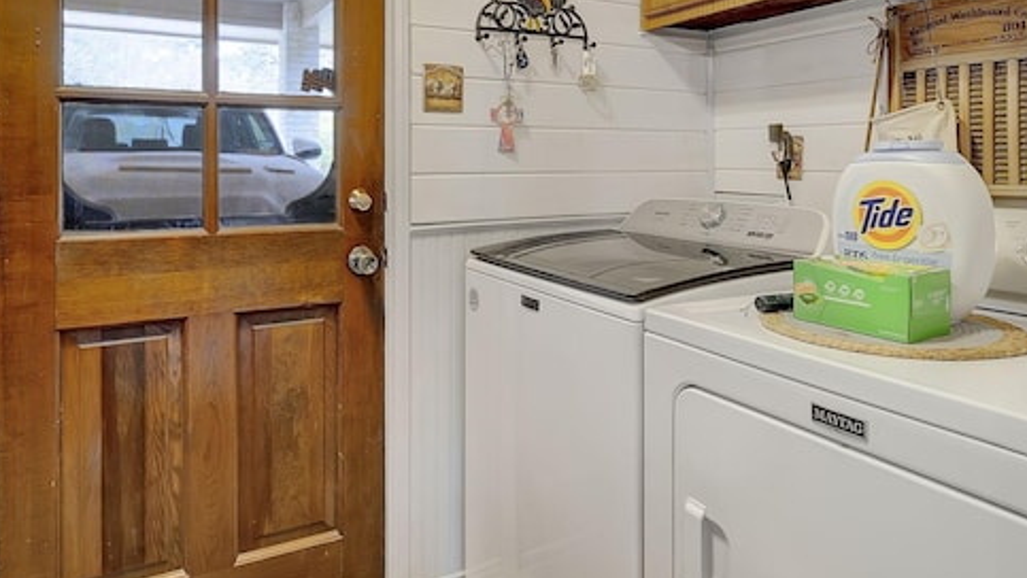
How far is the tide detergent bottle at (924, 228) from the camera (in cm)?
104.0
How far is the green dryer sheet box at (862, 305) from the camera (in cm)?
98.6
